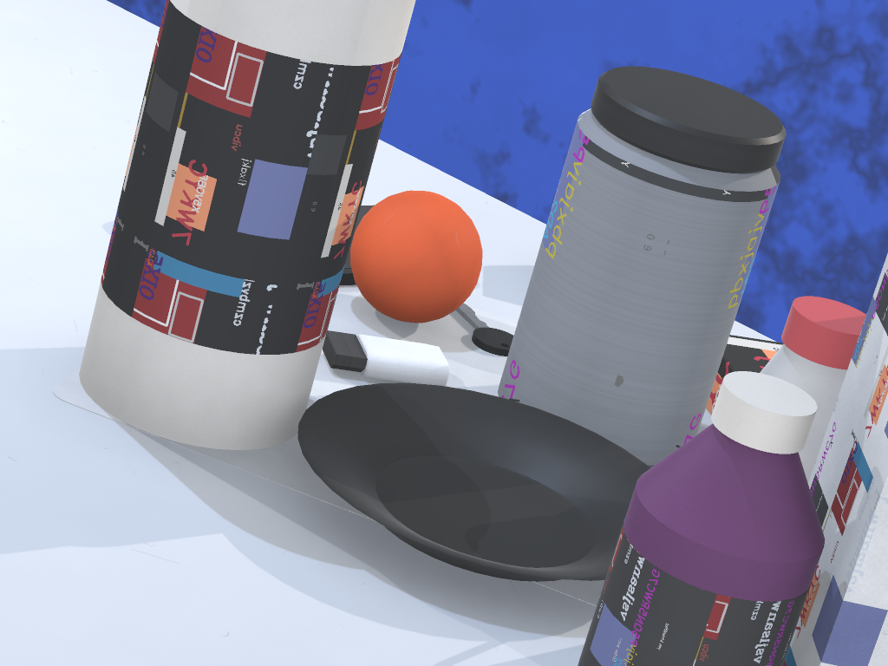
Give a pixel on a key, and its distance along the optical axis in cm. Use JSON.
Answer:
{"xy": [486, 334], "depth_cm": 122.2}

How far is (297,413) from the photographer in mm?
1075

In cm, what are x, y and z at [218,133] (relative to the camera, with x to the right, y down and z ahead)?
(-8.0, -7.1, 100.8)

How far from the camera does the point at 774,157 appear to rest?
1102 millimetres

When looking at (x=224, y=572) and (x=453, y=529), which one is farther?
(x=453, y=529)

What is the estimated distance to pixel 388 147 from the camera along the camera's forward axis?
4.688ft

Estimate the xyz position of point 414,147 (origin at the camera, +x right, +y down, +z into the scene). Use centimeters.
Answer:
(-1.9, -11.9, 182.1)

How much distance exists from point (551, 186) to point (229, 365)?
0.744 m

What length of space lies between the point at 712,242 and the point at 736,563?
0.852 feet

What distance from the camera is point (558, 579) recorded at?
3.364 ft

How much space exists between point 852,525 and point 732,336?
36.1cm

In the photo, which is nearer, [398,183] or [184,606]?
[184,606]

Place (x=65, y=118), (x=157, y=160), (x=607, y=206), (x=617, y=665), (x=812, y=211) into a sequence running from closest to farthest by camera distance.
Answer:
(x=617, y=665) → (x=157, y=160) → (x=607, y=206) → (x=65, y=118) → (x=812, y=211)

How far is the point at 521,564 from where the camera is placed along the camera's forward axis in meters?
1.023

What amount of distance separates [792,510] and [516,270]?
0.464 metres

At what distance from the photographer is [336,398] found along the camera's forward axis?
1079 mm

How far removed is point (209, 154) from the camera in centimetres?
101.1

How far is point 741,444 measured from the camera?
2.827ft

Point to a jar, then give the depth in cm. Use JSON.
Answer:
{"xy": [645, 257], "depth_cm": 109.2}
